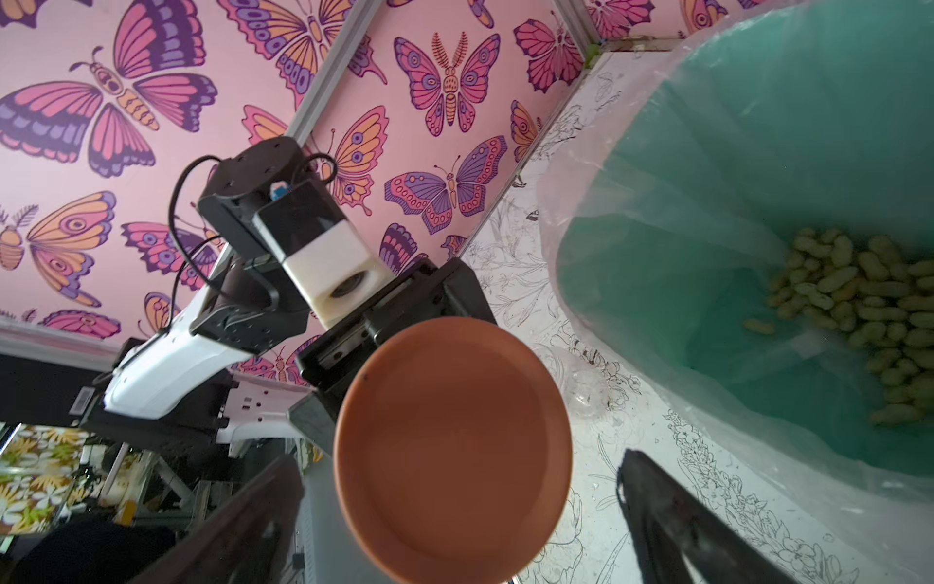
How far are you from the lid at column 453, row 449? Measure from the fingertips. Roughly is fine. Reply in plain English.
The lid at column 453, row 449 lies roughly 14 mm from the fingertips.
